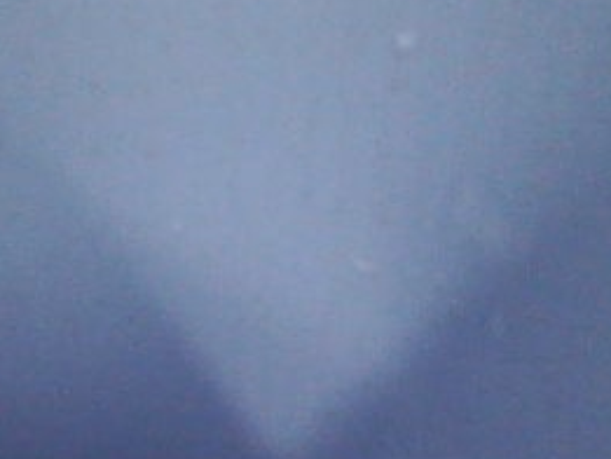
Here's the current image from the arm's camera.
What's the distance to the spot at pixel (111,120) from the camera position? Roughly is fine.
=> roughly 5 in
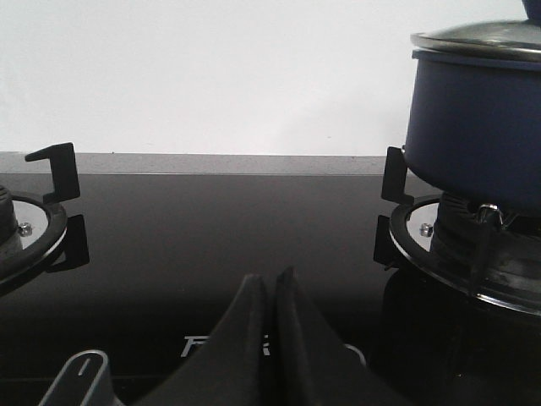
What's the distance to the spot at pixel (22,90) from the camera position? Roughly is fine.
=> roughly 21 in
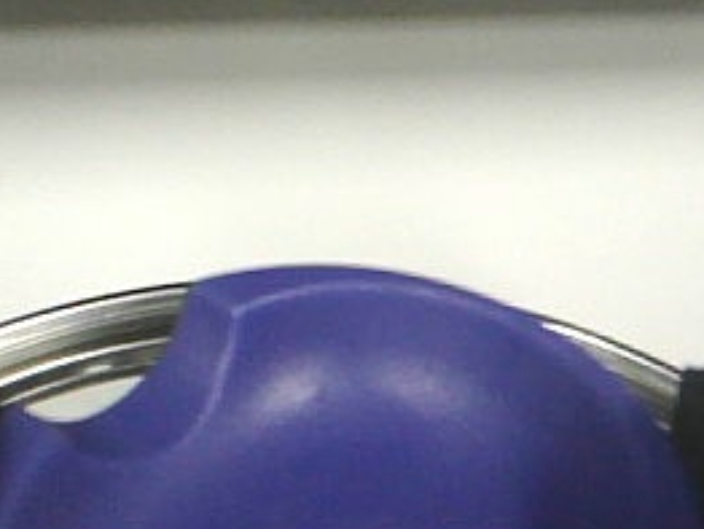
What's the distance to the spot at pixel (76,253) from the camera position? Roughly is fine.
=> roughly 17 in
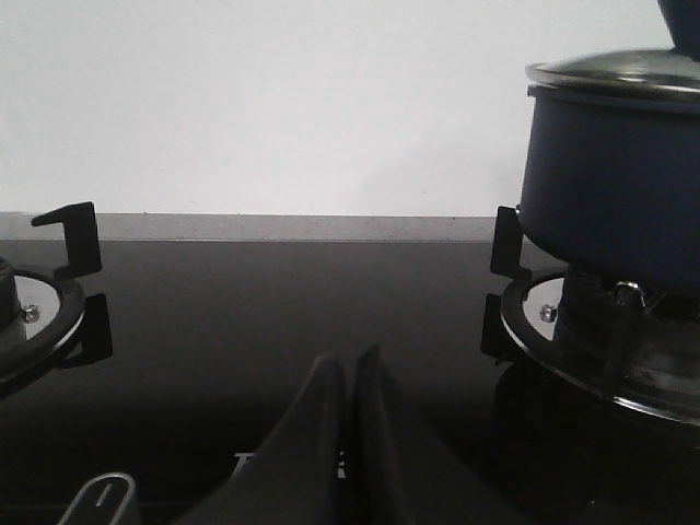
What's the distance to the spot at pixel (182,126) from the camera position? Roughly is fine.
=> roughly 21 in
